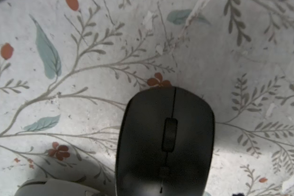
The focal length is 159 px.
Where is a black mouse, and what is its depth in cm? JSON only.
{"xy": [165, 153], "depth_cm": 8.9}
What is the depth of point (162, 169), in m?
0.090
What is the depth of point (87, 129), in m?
0.112
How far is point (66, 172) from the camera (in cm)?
12.5
